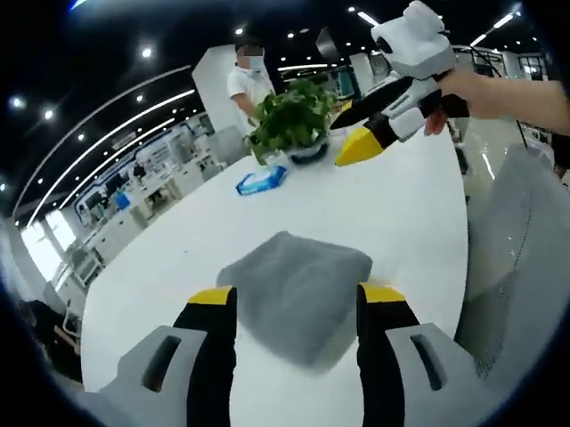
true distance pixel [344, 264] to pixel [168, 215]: 91.8 cm
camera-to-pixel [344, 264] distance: 21.4 cm
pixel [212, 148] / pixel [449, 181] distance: 245.2 cm
